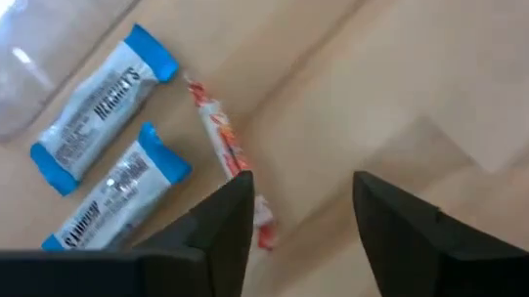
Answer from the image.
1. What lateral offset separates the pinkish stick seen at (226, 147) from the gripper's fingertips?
left 34 mm
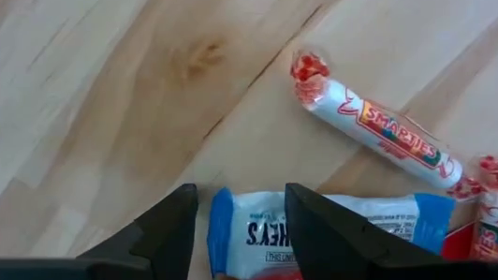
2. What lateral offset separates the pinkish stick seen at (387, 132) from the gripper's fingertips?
right 44 mm
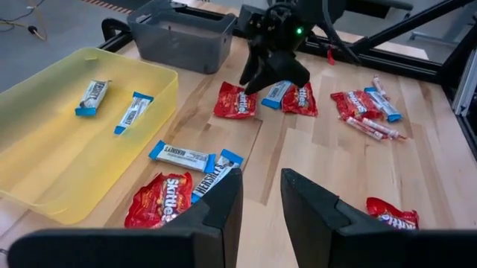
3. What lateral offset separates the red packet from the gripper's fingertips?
left 111 mm
